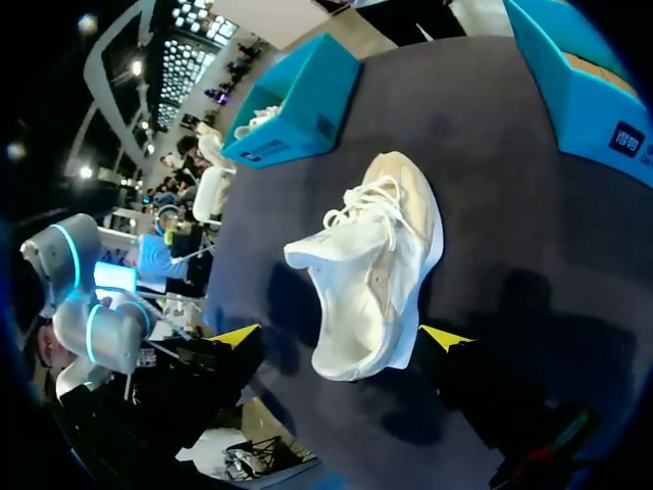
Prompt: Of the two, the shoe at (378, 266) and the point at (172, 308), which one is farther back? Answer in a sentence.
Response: Out of the shoe at (378, 266) and the point at (172, 308), the one further from the camera is the point at (172, 308).

